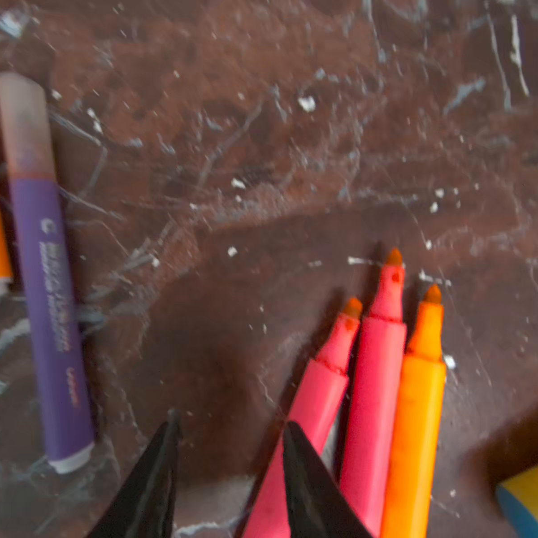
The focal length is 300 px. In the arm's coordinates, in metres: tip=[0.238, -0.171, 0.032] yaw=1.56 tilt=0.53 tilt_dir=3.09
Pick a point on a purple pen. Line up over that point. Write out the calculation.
Purple pen: pixel (48, 303)
Spot straight below the gripper: (225, 409)
Offset right in the image ≈ -0.063 m
Offset up in the image ≈ 0.039 m
Image right, in the arm's axes = (cos(yaw), sin(yaw)) = (cos(1.56), sin(1.56)) = (0.011, 1.000)
Image up, in the arm's axes = (-sin(yaw), cos(yaw)) = (-1.000, 0.011)
Move = offset right × image right + offset up × image up = -0.063 × (0.011, 1.000) + 0.039 × (-1.000, 0.011) = (-0.040, -0.063) m
Target = tip + move = (0.238, -0.171) + (-0.040, -0.063) = (0.198, -0.234) m
Distance to move = √((-0.040)² + (-0.063)²) = 0.075 m
Lined up to begin with (within 0.02 m)? 0.075 ≥ 0.02, so no
